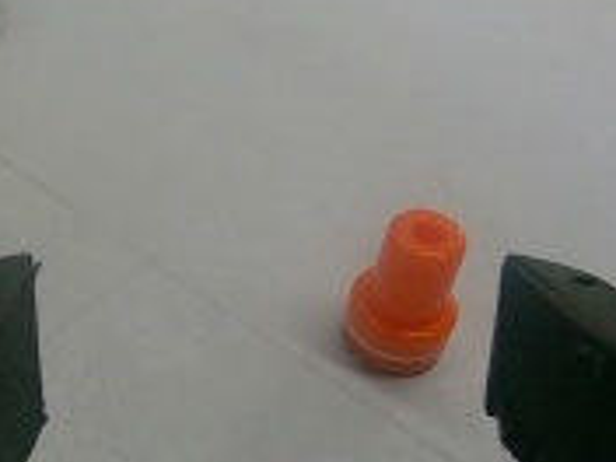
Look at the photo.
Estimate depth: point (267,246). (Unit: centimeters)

21.7

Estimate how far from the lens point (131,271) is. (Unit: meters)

0.203

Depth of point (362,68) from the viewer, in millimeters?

292

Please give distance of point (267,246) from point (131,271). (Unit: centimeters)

4.0

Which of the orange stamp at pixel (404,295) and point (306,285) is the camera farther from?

point (306,285)

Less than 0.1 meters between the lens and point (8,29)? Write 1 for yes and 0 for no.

0

